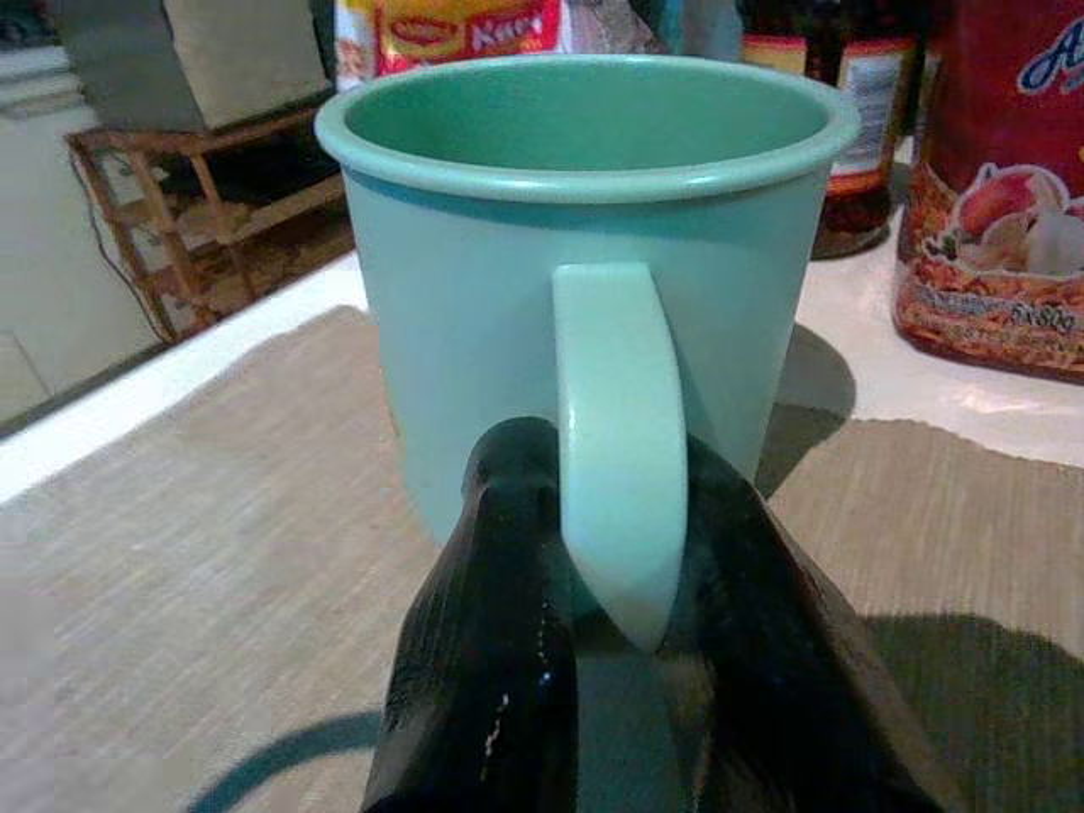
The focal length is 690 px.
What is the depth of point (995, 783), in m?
0.10
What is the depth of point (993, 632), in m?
0.11
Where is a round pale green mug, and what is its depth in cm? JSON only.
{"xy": [585, 229], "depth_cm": 8.6}
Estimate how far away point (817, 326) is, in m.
0.21
